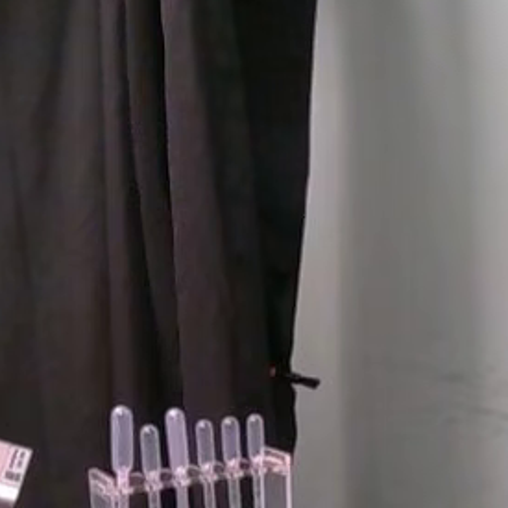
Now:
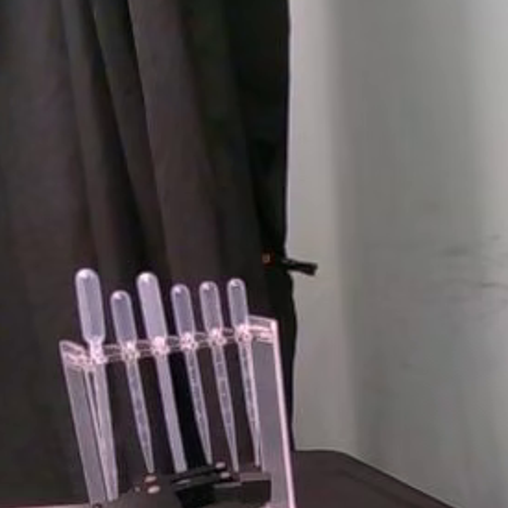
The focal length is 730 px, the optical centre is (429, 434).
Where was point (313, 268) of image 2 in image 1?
[315, 383]
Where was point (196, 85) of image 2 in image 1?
[224, 224]
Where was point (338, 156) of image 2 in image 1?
[346, 280]
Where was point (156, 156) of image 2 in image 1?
[180, 284]
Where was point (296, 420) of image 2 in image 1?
out of view
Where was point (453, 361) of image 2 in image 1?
[446, 480]
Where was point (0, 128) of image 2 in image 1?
[34, 245]
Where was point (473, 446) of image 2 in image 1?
out of view
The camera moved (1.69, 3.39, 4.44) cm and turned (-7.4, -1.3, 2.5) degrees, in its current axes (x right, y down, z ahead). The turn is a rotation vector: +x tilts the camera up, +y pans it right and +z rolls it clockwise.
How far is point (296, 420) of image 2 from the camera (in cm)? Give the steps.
Same point in image 1: out of view, so can't triangulate
Depth by eye ≈ 168.6 cm
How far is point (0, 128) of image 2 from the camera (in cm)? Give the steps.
Same point in image 1: (34, 245)
Lens distortion: too large to triangulate
Depth by eye ≈ 102.6 cm
